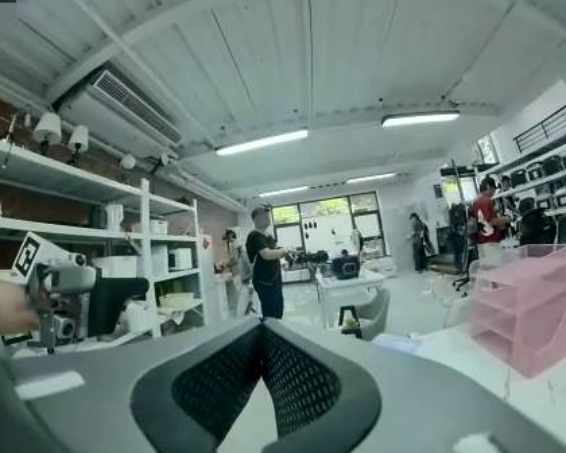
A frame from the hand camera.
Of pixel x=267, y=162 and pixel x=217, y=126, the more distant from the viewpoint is pixel x=267, y=162.
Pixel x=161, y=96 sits 5.7 feet from the camera.
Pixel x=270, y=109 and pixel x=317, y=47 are 3.3 feet apart.
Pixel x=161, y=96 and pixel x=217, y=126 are 2.9 feet apart.
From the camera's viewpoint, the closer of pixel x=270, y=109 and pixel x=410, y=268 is pixel x=270, y=109.
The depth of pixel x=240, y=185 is 15.6 feet.
